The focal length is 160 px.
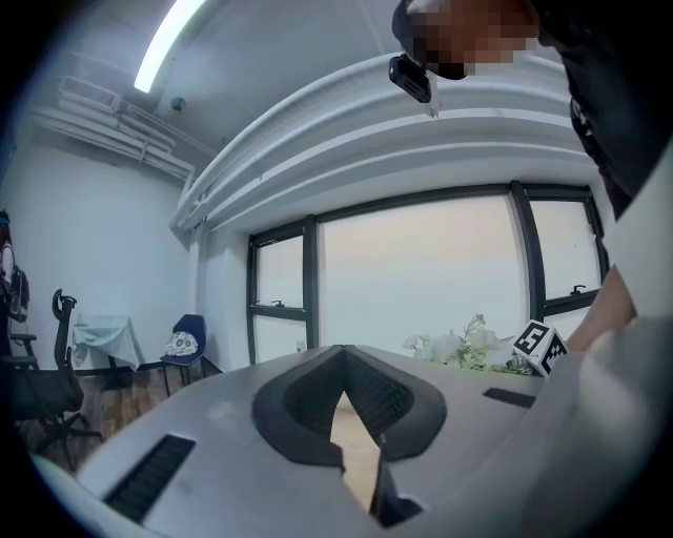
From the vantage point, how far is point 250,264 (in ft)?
5.519

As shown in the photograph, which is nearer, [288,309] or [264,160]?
[264,160]

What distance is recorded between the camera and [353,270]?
4.039 ft

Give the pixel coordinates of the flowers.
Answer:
(457, 346)

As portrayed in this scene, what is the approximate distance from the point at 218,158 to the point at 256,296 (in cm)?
139.1

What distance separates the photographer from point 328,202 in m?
1.156

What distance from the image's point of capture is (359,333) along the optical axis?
3.819 feet

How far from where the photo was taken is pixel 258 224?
57.39 inches

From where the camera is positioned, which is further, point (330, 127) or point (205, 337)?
point (205, 337)

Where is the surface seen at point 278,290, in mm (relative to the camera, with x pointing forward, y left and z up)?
(1548, 623, -226)

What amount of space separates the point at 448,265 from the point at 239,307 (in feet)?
6.494

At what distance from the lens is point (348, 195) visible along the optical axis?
107.4 cm

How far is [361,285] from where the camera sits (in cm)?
119.5

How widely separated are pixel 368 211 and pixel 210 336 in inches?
90.22

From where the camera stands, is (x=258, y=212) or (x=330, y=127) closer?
(x=330, y=127)

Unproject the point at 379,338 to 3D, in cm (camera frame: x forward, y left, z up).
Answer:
(109.6, -29.1, -52.0)

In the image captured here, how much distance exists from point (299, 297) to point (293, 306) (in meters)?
0.106

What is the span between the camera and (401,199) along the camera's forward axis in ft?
3.502
